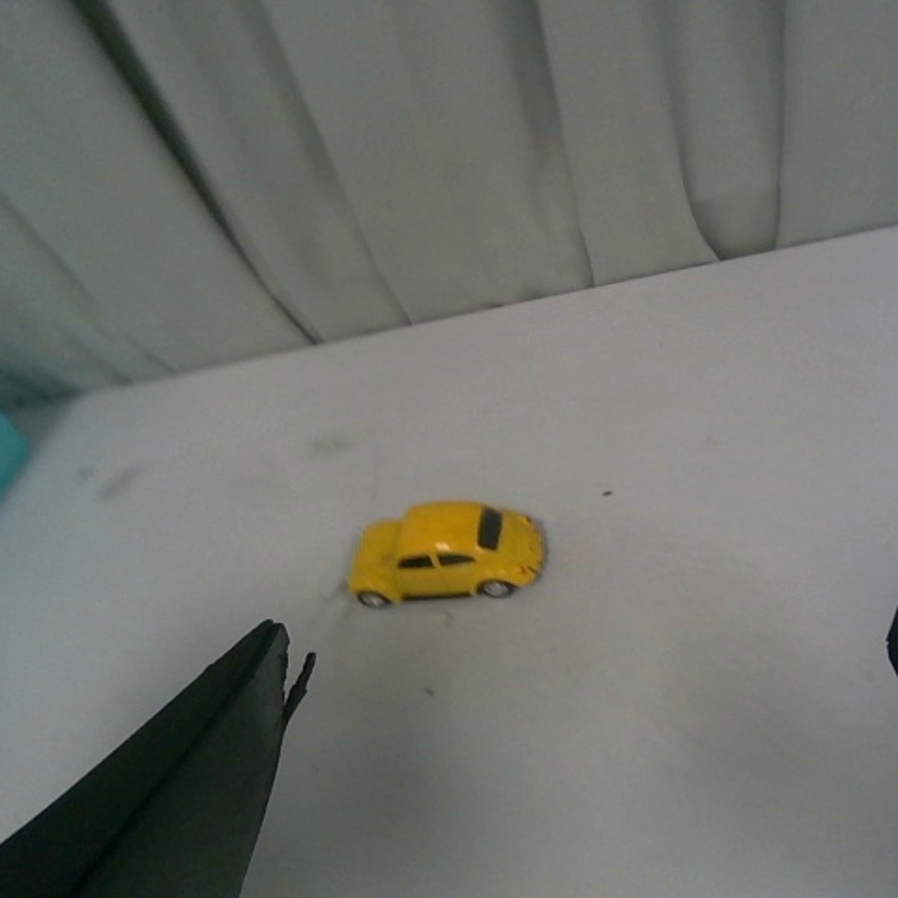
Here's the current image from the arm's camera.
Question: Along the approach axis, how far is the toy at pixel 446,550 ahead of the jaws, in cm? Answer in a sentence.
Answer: The along-axis distance from the fingertips to the toy at pixel 446,550 works out to 21cm.

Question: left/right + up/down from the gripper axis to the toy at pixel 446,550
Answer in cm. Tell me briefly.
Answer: Shift 3cm left and 15cm down.

